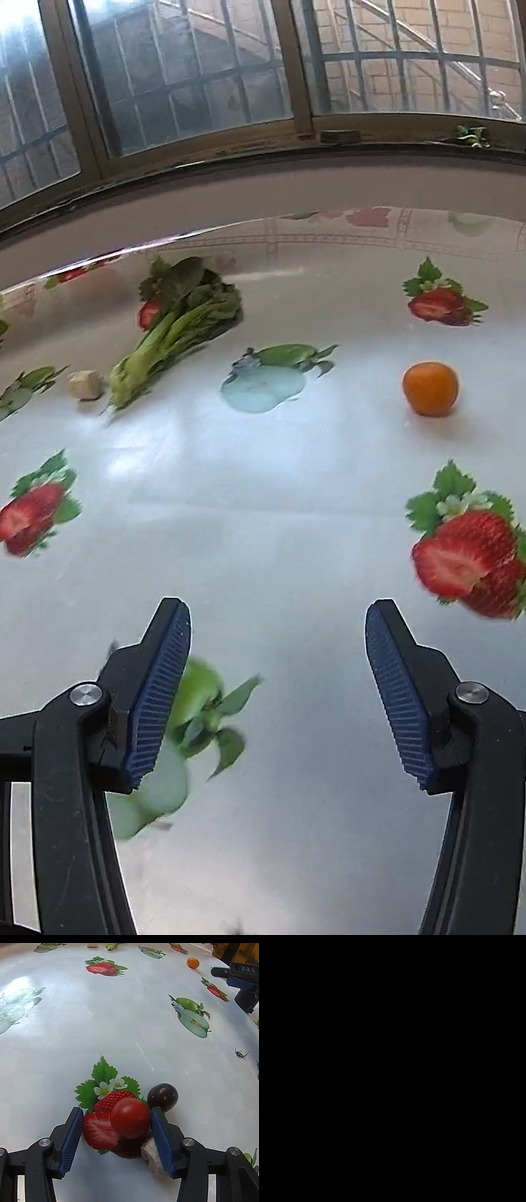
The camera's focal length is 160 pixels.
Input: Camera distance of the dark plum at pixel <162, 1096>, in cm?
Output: 13.2 cm
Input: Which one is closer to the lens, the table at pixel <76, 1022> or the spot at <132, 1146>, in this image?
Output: the spot at <132, 1146>
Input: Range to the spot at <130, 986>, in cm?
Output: 23.3 cm
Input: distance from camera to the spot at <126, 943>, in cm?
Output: 35.2 cm
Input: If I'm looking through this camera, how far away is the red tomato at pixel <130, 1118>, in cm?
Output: 10.9 cm
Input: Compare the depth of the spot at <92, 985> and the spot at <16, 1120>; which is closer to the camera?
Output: the spot at <16, 1120>
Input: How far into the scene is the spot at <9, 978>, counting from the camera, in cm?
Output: 19.4 cm
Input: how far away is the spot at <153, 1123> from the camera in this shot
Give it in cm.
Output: 11.0 cm
